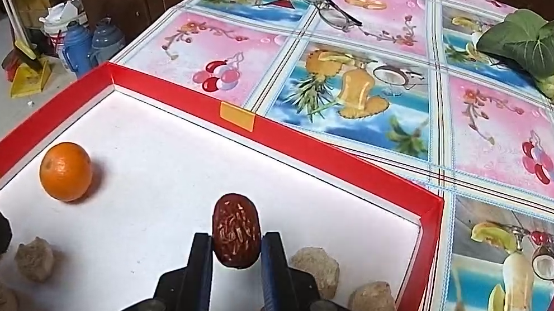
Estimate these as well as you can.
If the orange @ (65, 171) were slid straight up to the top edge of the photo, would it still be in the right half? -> No.
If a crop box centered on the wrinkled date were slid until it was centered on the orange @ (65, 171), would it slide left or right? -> Left.
